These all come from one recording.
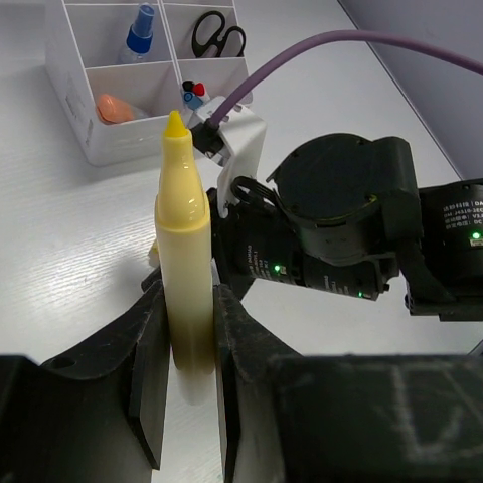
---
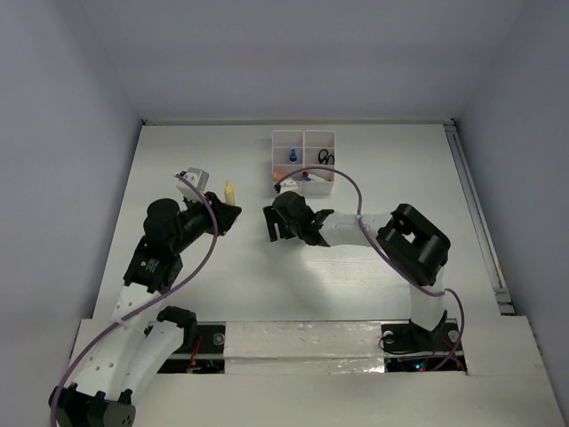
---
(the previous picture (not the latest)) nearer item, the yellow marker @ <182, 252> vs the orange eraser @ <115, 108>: the yellow marker
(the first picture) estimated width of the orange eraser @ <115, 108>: 2 centimeters
